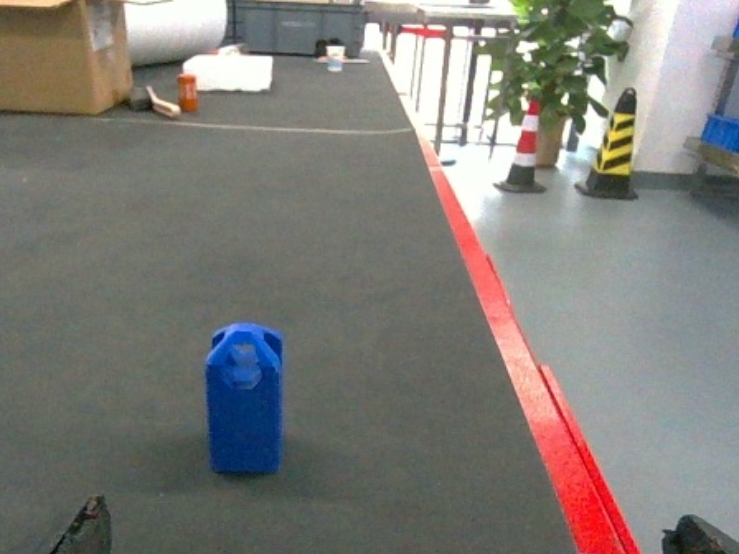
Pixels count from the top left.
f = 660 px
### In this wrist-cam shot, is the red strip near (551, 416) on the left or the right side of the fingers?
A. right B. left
A. right

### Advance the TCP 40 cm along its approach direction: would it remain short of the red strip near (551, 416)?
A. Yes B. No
B. No

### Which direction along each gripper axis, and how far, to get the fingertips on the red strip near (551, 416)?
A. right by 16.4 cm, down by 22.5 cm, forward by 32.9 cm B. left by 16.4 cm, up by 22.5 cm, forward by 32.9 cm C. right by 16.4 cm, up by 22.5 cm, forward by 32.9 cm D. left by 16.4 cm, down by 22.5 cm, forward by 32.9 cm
A. right by 16.4 cm, down by 22.5 cm, forward by 32.9 cm

